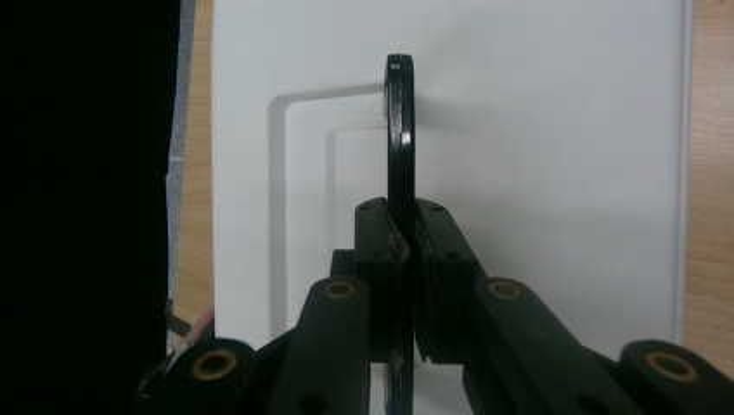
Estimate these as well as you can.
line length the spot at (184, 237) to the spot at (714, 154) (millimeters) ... 486
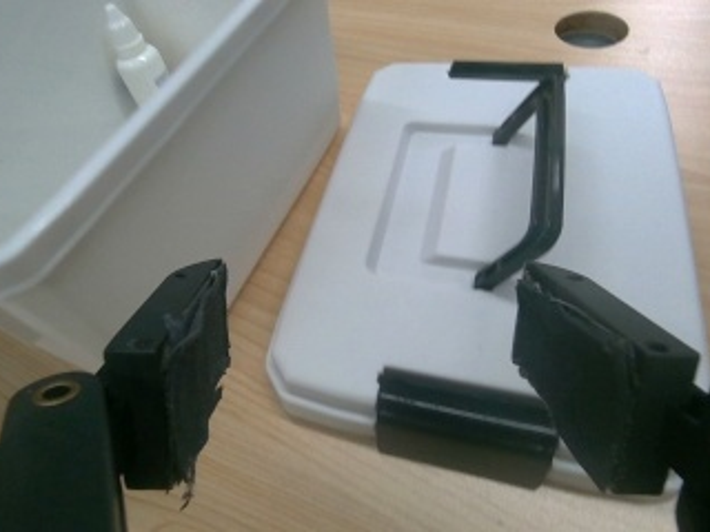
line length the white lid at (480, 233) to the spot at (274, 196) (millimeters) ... 111
